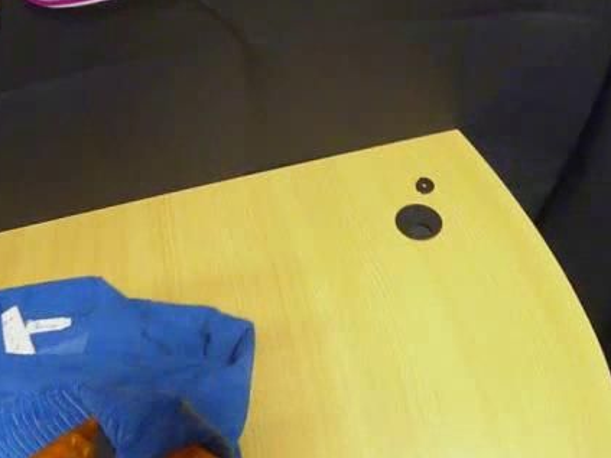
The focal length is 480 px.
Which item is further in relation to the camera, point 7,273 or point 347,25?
point 7,273

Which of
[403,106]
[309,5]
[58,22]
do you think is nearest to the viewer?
[58,22]

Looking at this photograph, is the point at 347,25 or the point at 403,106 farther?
the point at 403,106

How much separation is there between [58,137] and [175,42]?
0.595 feet

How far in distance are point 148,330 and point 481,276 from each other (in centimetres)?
37.3

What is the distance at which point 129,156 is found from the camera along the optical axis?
498mm

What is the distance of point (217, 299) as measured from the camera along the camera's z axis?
48.2cm

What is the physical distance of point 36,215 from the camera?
1.750 feet

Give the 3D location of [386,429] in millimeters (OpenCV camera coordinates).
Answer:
(90, 197, 383)

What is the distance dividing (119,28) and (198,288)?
313 mm

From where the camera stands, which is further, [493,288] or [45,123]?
[493,288]

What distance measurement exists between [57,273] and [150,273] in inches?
4.98

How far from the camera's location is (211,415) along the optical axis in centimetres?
36.6

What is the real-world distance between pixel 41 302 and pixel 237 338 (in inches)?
9.51

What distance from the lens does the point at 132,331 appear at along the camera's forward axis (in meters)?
0.438

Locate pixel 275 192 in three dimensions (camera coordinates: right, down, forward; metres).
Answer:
(-0.038, -0.052, 0.591)

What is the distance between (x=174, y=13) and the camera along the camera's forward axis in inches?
13.68

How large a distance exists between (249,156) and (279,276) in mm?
174

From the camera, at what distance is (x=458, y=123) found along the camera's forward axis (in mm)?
638

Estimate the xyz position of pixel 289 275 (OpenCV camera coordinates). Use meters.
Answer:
(-0.016, 0.056, 0.504)

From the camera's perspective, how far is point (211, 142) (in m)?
0.518

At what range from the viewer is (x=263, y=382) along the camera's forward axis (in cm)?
41.7

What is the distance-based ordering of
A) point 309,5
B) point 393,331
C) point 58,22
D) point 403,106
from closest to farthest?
point 58,22
point 309,5
point 393,331
point 403,106
